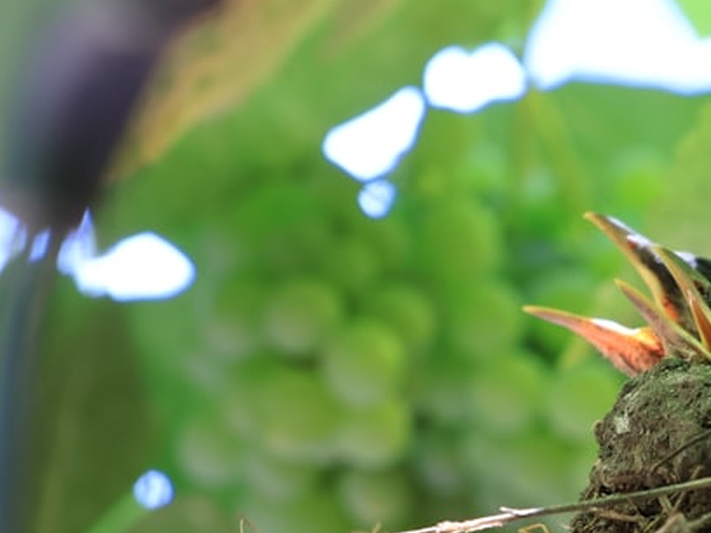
Input: Give me the depth of the grape cluster.
Output: about 0.454 m
Input: Find the distance between the grape cluster located at (385, 350) and the surface at (539, 453).
Output: about 0.037 m
Input: depth of the surface at (74, 506)
Output: about 0.475 m
Input: How far apart, point to point, are the surface at (319, 371) and the surface at (483, 453)?
Output: about 0.033 m
Input: Need depth of the surface at (319, 371) from the camera.
Output: about 0.457 m
Input: What's the distance from my viewpoint to the surface at (539, 453)?
Output: about 0.473 m
Input: Please tell me the depth of the surface at (483, 453) as seen from the camera.
Output: about 0.469 m
